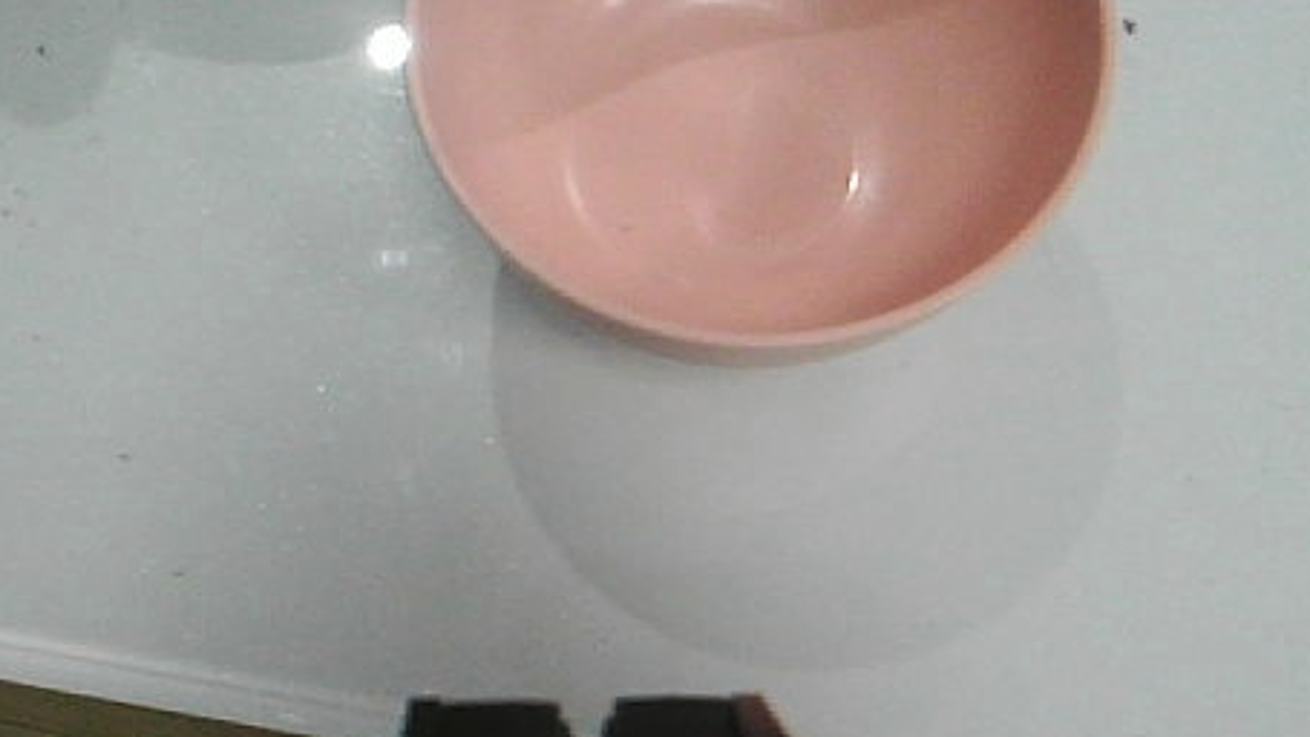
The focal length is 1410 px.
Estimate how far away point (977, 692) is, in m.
0.289
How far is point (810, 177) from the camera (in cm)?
32.0
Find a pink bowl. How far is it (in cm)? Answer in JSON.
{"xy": [764, 53], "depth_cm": 32.8}
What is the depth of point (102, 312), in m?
0.323
